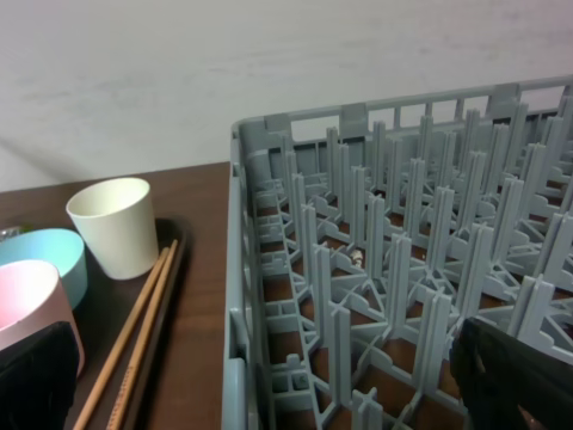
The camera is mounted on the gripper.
1. What's the z-distance of pixel column 115, row 325 from the camera? Give it in metres.
0.322
2. Between pixel column 129, row 342 and pixel column 566, row 362, how far is it? Give it in metres.
0.309
3. Estimate depth: pixel column 425, row 220. Give it in metres.
0.416
4. Tell me which of pixel column 129, row 342 and pixel column 566, row 362 sits nearer to the lens.
pixel column 566, row 362
5. Compare the depth of pixel column 128, row 392 and pixel column 86, row 85. Which is farther?
pixel column 86, row 85
6. How far from the camera would you say pixel column 382, row 88 is? Give it in metres.
0.570
7. Give the 3D distance separating pixel column 425, row 220 and pixel column 128, row 392. Give it in metres.
0.320
